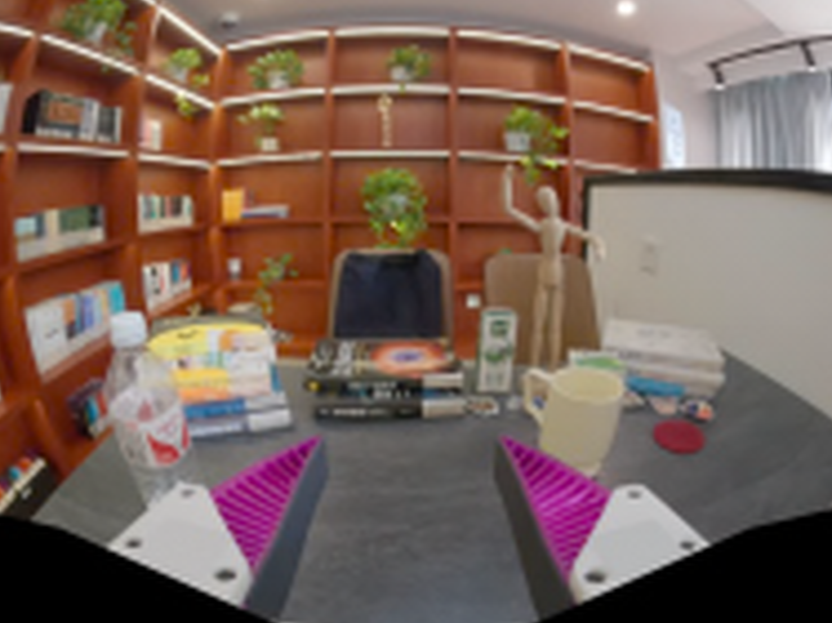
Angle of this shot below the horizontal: 16°
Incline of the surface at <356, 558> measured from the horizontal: 0°
